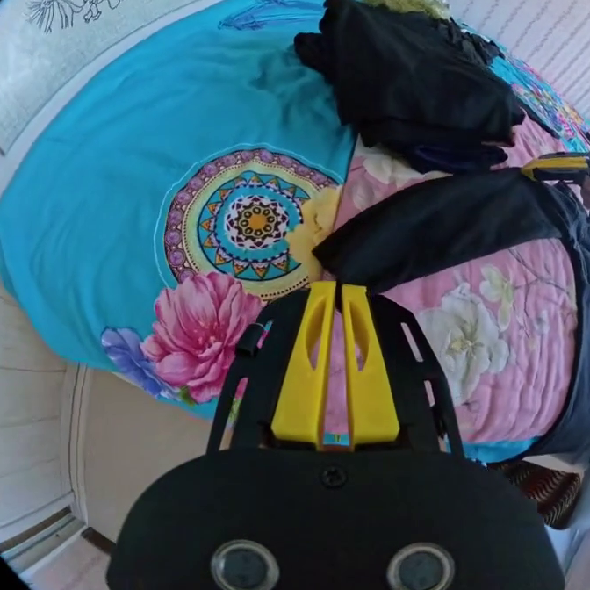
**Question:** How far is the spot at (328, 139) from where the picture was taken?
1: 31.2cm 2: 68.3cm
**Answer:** 1: 31.2cm

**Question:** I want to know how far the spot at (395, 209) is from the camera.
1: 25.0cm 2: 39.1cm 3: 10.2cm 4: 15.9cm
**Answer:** 1: 25.0cm

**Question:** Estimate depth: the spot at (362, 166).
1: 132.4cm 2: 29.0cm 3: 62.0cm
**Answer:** 2: 29.0cm

